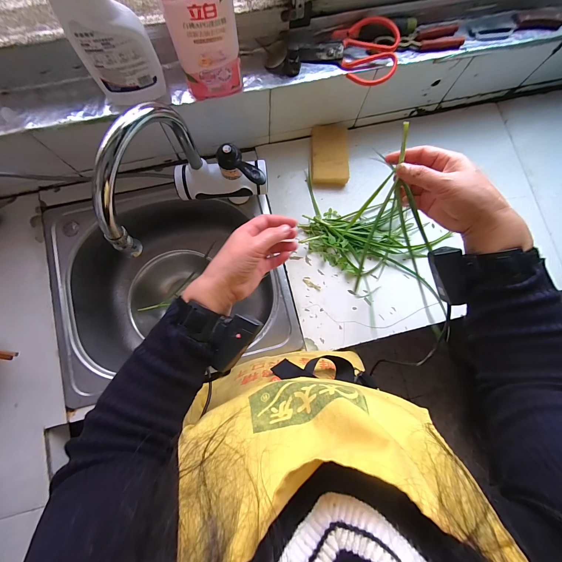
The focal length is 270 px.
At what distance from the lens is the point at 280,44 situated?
1.532 feet

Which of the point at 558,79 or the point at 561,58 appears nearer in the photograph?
the point at 561,58

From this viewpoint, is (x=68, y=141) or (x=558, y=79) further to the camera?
(x=558, y=79)

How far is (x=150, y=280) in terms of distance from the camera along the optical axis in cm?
63.1

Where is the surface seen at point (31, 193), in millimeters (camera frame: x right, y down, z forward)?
(-519, -181, 563)

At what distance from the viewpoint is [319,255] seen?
0.576m

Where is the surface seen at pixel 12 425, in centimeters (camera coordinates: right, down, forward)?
(-53.6, 28.9, 54.0)

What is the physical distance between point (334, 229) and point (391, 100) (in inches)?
11.75

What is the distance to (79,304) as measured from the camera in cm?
55.8

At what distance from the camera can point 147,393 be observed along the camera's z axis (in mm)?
268

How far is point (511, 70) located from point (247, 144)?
587 millimetres

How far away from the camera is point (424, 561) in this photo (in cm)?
15.6

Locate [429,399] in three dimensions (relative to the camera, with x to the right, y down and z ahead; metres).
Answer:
(0.780, 0.620, 1.417)

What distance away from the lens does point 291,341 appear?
1.780 feet

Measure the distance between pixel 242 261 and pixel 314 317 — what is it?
0.946 ft

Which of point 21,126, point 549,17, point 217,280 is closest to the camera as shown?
point 217,280

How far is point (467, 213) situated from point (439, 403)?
1397mm

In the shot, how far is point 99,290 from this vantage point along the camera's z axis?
621 millimetres

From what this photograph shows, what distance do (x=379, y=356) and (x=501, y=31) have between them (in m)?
1.196

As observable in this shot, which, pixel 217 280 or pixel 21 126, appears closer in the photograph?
pixel 217 280

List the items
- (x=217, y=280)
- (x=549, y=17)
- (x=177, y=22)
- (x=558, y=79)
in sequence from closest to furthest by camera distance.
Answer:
(x=217, y=280), (x=177, y=22), (x=549, y=17), (x=558, y=79)

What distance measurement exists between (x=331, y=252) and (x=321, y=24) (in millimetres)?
396

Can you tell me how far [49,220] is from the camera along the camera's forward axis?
0.558 metres
